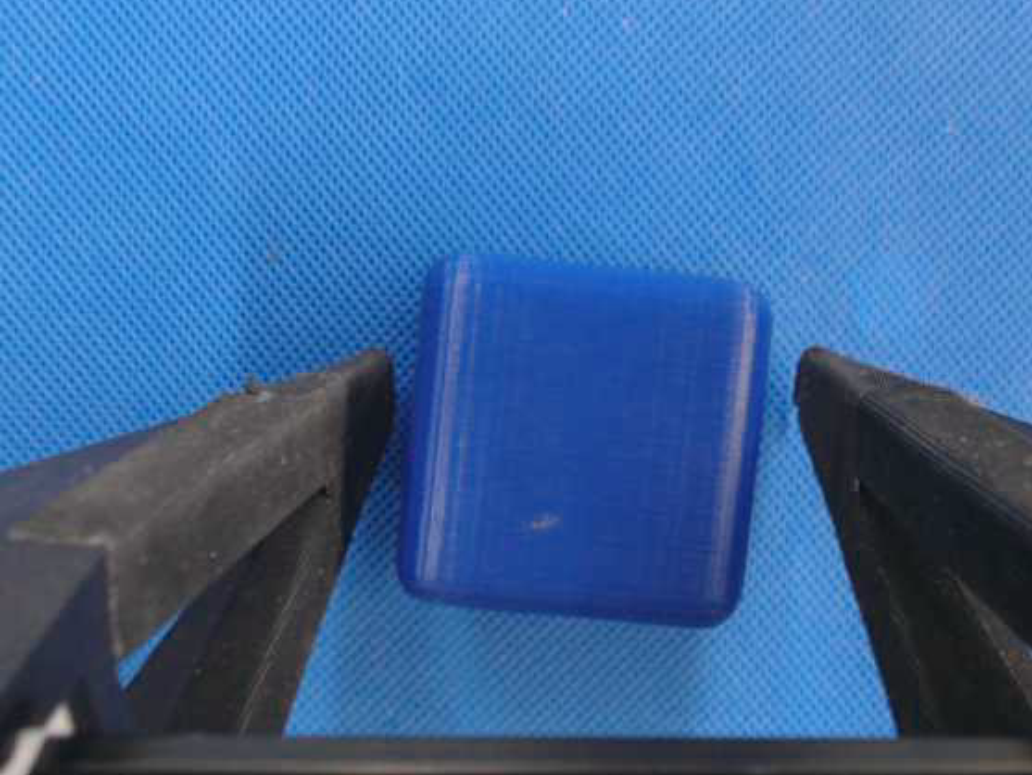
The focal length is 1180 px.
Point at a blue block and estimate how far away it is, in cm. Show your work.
Position in the image: (582, 462)
Edges: (568, 613), (601, 270)
Size in the image = sqrt((601 - 568)^2 + (613 - 270)^2) = 345 px
Real size ≈ 4.2 cm
Distance = focal length * real size / size in the image = 1180 * 4.2 / 345 = 14.4 cm
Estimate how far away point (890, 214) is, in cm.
17.8
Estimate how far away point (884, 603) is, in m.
0.13
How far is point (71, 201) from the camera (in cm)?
17.4
